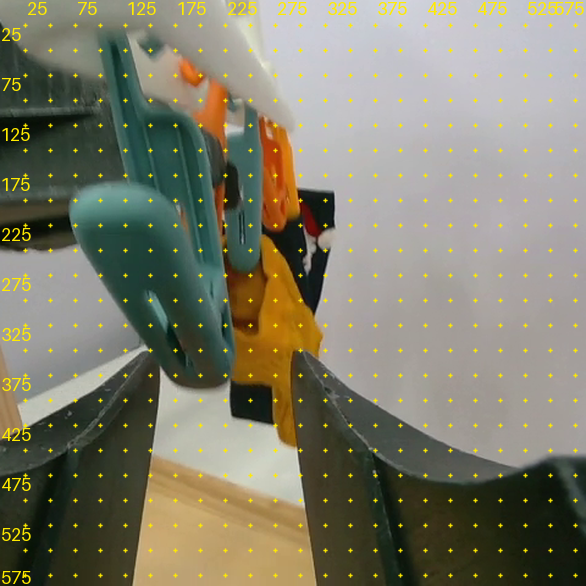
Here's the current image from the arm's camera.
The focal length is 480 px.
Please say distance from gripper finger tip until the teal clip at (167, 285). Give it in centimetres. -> Roughly 6.9 cm.
